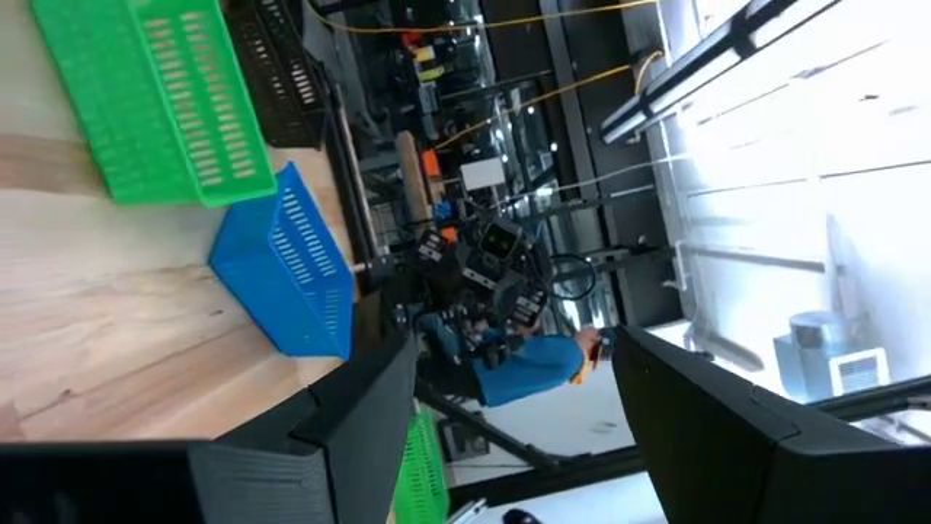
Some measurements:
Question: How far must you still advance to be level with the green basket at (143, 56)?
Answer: 17.2 centimeters

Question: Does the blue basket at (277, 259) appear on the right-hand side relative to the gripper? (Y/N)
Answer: N

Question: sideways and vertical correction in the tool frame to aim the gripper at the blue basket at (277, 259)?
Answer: left by 15.2 centimeters, down by 5.7 centimeters

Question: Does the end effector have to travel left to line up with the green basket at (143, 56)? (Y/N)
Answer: Y

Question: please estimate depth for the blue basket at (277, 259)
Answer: 34.4 centimeters

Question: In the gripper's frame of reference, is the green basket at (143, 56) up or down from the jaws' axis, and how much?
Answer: up by 7.6 centimeters

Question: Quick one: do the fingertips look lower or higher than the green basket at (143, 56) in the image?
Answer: lower

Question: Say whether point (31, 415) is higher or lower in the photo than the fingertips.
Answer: lower

